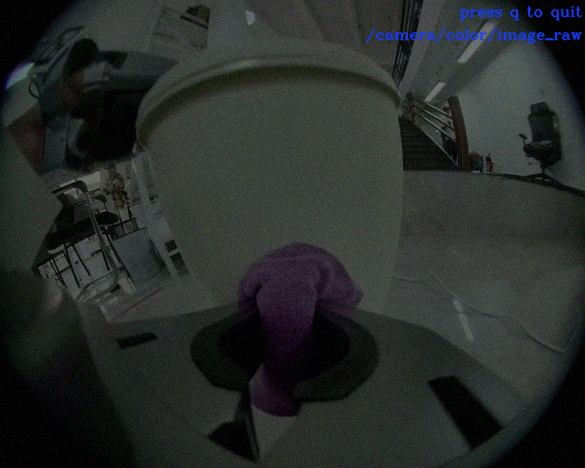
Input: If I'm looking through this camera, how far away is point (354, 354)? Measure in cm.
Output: 6.4
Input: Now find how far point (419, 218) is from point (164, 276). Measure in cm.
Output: 130.8
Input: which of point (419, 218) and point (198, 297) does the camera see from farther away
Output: point (419, 218)
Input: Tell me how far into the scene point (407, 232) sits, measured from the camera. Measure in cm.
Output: 54.6
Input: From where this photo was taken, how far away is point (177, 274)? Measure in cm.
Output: 58.6
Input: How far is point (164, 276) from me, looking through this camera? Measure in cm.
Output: 57.4
